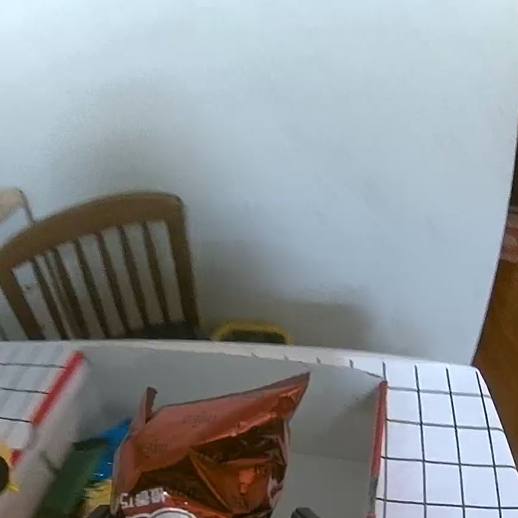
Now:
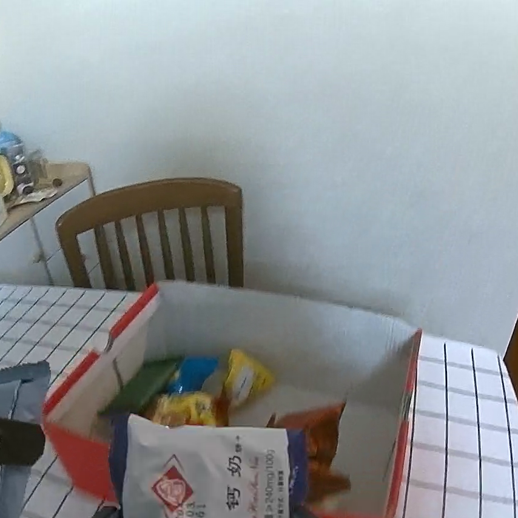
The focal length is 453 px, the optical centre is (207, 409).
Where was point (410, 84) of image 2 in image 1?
[352, 64]
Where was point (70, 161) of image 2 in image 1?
[2, 188]
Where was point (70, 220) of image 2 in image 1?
[6, 256]
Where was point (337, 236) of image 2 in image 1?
[289, 234]
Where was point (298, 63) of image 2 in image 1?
[229, 56]
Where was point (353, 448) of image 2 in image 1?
[321, 513]
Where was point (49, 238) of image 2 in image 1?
out of view
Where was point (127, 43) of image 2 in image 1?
[46, 57]
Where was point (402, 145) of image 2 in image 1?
[350, 132]
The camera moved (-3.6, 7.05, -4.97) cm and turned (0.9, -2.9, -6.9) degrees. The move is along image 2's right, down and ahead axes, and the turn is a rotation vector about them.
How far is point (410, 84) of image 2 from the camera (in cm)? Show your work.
Match in image 1: (352, 64)
Lens distortion: too large to triangulate
Depth ≈ 74.8 cm
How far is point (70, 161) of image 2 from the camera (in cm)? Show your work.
Match in image 1: (2, 188)
Lens distortion: too large to triangulate
Depth ≈ 115.2 cm
